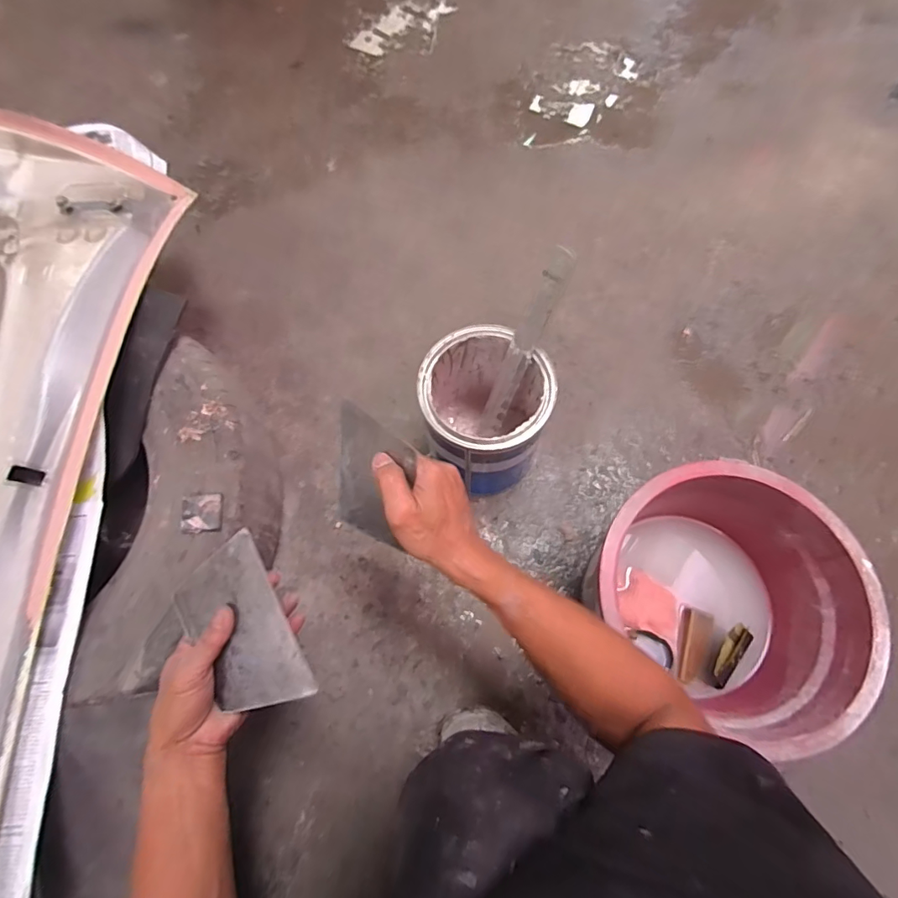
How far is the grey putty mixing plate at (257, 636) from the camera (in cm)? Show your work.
Edge pixels: (237, 530), (310, 697)
True span ≈ 15.5 cm
Apparent span = √((310 − 237)² + (697 − 530)²) = 182 px
Focal length ≈ 480 px
Distance from the camera = focal length × true span ÷ apparent span = 480 × 15.5 ÷ 182 = 40.9 cm
